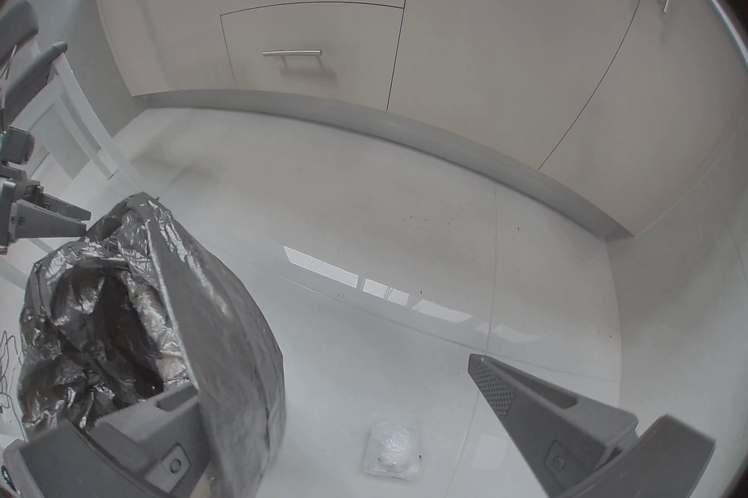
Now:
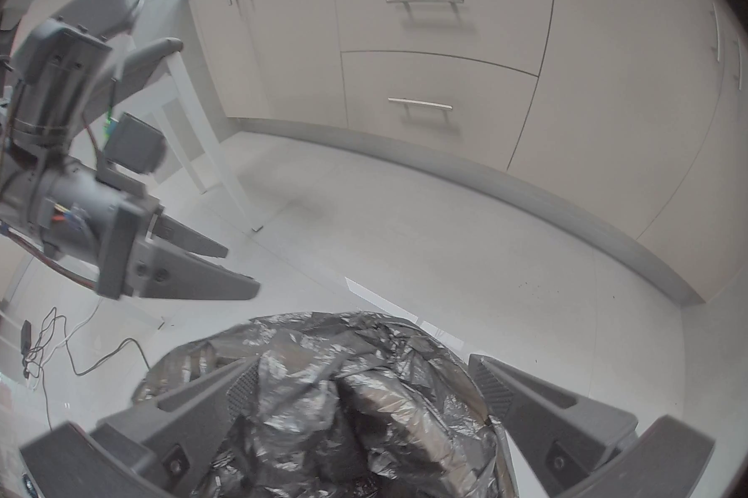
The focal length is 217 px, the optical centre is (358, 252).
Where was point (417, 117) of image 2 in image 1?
[294, 67]
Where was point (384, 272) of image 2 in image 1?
[262, 221]
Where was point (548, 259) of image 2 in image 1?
[438, 192]
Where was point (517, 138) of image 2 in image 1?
[391, 74]
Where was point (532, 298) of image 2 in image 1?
[417, 230]
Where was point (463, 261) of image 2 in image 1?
[342, 201]
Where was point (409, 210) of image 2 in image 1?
[294, 160]
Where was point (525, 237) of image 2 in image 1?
[414, 174]
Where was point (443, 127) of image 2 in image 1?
[320, 73]
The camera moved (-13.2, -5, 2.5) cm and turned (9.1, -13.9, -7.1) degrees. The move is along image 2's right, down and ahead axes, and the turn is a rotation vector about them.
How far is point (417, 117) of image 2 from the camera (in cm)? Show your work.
Same point in image 1: (294, 67)
Lens distortion: too large to triangulate
Estimated depth: about 46.2 cm
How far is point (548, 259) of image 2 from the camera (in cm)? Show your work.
Same point in image 1: (438, 192)
Lens distortion: too large to triangulate
Estimated depth: about 40.5 cm
